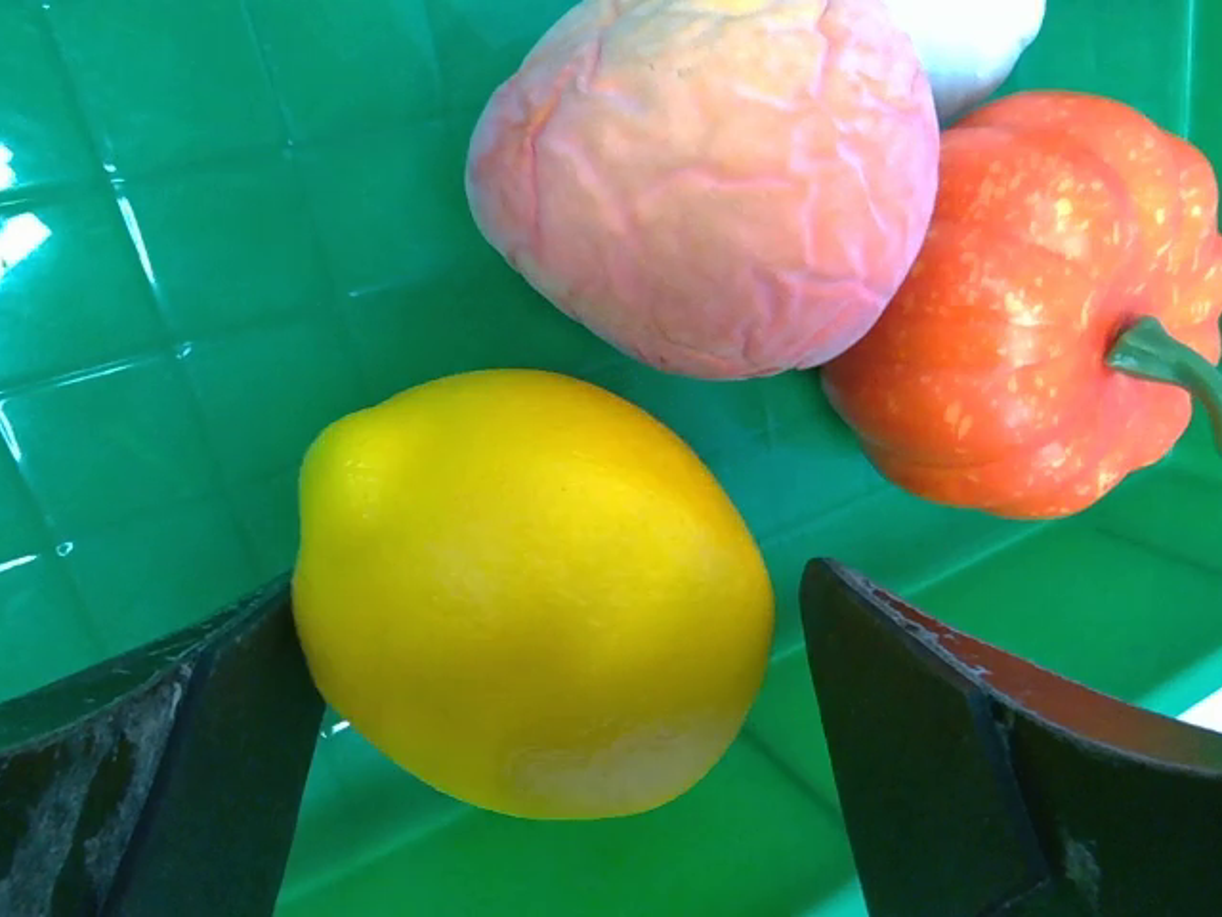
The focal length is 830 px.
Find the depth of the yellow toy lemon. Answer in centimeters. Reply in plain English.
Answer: Depth: 10.4 centimetres.
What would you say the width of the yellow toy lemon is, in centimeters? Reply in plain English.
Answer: About 6.8 centimetres, judging by the image.
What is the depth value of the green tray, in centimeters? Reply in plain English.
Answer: The depth is 12.8 centimetres.
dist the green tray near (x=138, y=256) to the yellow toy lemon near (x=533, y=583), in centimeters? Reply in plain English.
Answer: It's about 8.3 centimetres.
